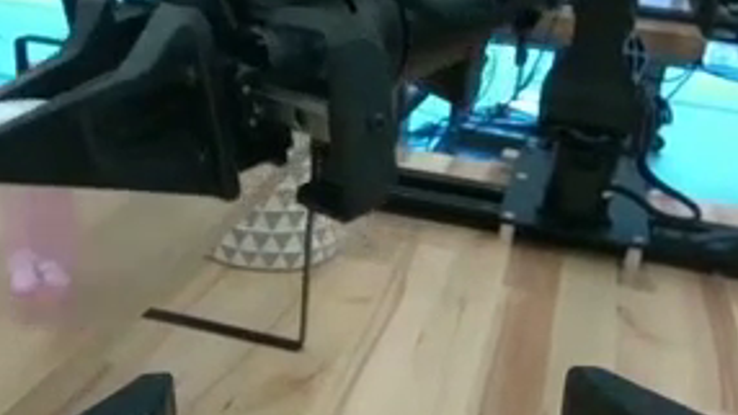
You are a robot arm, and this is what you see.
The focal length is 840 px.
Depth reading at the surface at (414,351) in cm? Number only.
56.2
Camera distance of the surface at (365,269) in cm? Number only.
66.5
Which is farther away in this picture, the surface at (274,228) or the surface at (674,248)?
surface at (674,248)
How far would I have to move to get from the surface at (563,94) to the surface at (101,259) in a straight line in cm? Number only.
47.6
